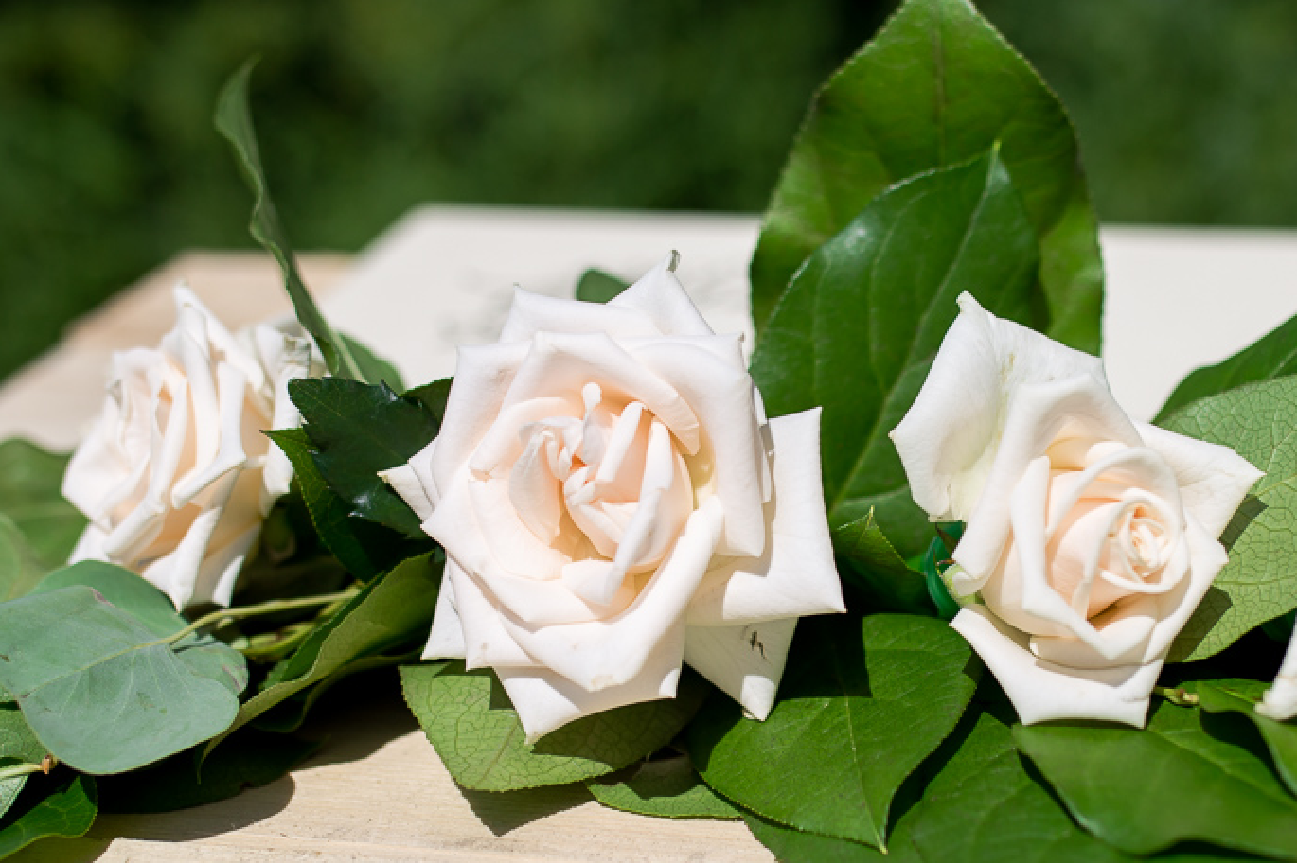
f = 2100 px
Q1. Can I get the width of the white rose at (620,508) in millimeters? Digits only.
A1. 88

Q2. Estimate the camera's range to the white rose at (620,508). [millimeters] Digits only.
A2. 382

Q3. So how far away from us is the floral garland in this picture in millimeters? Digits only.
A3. 399

